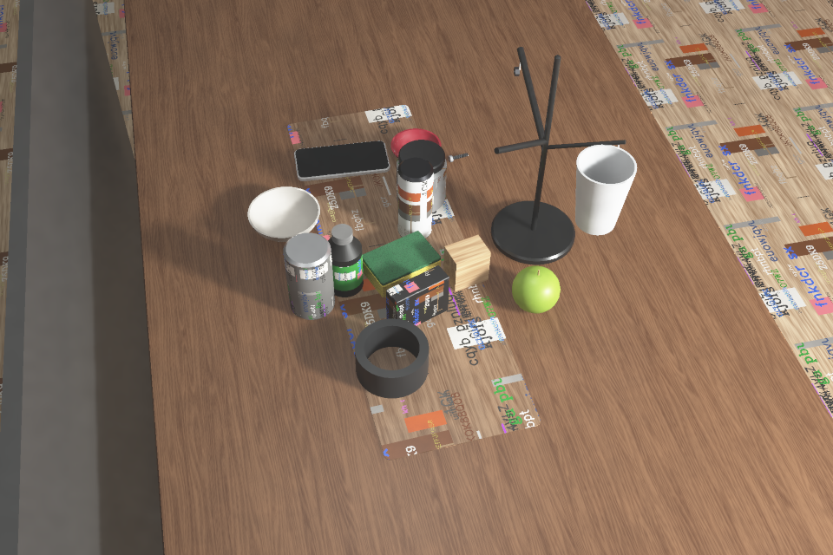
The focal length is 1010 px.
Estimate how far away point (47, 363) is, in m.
1.158
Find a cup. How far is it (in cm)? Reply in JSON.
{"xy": [601, 197], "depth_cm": 137.4}
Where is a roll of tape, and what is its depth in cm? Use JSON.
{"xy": [386, 338], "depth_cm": 142.5}
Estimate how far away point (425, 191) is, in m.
1.497
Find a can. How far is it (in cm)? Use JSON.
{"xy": [309, 276], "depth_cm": 139.6}
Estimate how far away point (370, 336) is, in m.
1.399
